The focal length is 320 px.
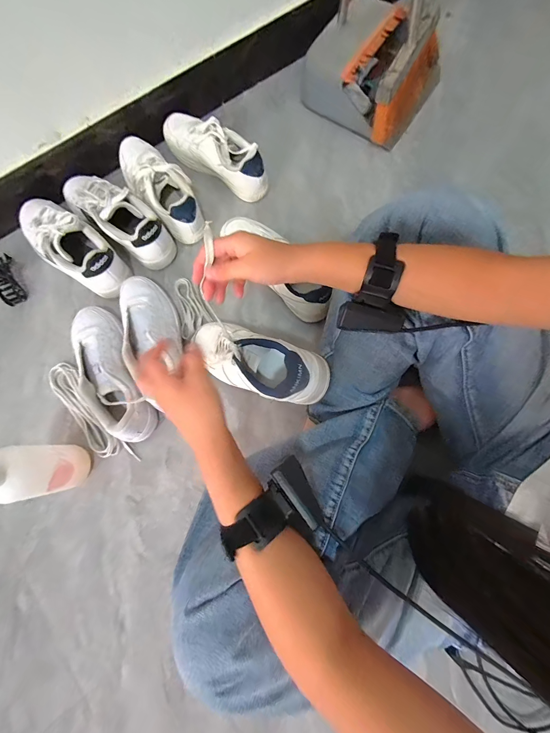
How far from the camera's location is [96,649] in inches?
19.09

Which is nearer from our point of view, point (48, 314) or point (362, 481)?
point (362, 481)

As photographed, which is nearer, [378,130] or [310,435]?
[310,435]

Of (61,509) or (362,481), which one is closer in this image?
(362,481)

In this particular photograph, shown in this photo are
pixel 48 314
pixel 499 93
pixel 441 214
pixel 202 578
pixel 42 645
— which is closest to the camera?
pixel 202 578

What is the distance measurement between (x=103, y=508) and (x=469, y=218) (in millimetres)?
684

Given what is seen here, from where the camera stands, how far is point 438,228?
0.362 m

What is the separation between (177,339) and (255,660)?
44.1cm

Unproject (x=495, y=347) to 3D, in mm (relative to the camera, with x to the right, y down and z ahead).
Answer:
(271, -24, 389)

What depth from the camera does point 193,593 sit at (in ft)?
0.996

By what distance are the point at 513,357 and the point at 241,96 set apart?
749 mm

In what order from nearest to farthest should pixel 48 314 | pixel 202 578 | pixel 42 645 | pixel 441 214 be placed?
1. pixel 202 578
2. pixel 441 214
3. pixel 42 645
4. pixel 48 314

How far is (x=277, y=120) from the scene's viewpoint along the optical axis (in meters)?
0.715

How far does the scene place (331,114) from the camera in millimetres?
686

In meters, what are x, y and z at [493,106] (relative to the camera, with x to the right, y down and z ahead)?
(0.504, -0.601, 0.732)

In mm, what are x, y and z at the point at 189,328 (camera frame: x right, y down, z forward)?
(-158, -70, 588)

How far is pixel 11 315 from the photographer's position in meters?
0.612

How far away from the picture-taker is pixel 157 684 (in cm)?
48.1

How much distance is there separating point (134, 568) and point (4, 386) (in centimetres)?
38.6

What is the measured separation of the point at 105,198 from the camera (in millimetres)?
545

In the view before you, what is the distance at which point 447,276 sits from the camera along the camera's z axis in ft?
1.045

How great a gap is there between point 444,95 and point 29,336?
3.257 ft

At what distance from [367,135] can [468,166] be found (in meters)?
0.235
